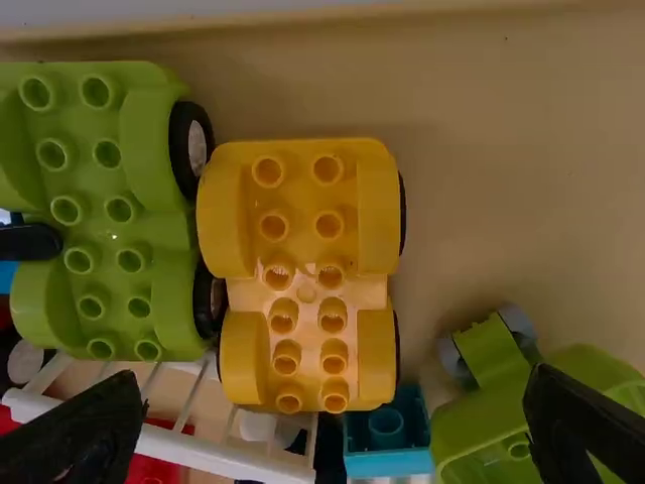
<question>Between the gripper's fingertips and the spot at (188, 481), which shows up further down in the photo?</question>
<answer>The spot at (188, 481)</answer>
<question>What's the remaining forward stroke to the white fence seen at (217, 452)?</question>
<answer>About 1.2 centimeters</answer>
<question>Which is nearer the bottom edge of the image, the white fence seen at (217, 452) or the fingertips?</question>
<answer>The white fence seen at (217, 452)</answer>
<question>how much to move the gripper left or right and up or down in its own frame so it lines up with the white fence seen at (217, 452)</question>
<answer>3.7 centimeters to the left / 4.1 centimeters down</answer>
